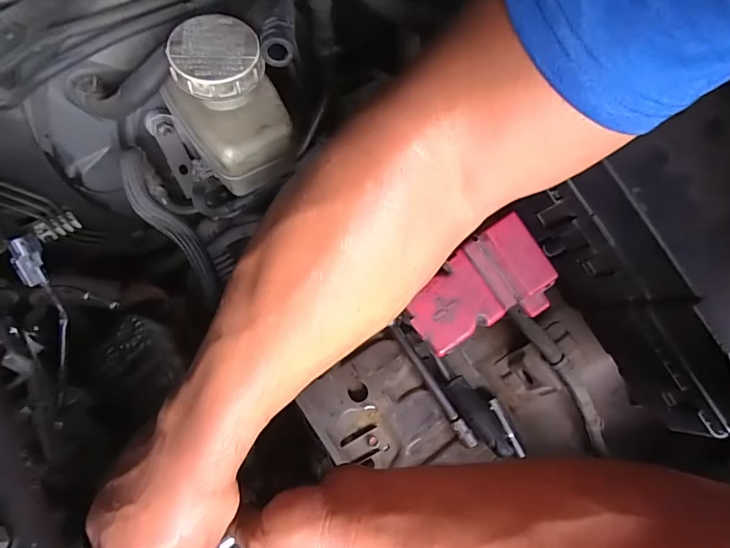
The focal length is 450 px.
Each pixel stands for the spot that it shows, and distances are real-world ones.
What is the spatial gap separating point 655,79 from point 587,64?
2.6 centimetres

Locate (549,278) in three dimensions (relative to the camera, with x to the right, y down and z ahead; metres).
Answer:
(0.121, 0.003, 0.295)

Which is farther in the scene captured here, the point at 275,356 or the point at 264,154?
the point at 264,154

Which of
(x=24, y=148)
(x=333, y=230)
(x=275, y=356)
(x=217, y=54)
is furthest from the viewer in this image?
(x=24, y=148)

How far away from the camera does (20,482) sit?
0.277m

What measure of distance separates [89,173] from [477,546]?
0.399 metres

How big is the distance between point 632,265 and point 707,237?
0.046 meters

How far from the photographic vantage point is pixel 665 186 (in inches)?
11.37

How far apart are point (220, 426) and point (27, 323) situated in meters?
0.280

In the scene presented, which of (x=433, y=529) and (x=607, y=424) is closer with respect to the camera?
(x=433, y=529)

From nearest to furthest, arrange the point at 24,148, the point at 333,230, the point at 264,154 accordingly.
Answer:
the point at 333,230
the point at 264,154
the point at 24,148

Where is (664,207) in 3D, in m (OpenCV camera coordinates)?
(0.192, -0.043, 0.289)

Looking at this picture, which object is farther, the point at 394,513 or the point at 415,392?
the point at 415,392

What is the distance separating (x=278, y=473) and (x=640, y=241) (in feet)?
1.340

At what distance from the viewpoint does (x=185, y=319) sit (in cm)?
58.0

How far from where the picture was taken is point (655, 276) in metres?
0.300

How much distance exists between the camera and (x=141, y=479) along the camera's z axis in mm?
268

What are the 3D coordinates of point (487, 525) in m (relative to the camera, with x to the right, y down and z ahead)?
(0.070, 0.143, 0.257)

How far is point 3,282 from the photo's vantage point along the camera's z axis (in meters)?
0.390

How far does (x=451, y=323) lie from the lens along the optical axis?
0.955 ft

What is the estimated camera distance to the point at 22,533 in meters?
0.261

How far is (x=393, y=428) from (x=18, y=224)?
0.464 meters

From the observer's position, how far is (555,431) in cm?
46.0
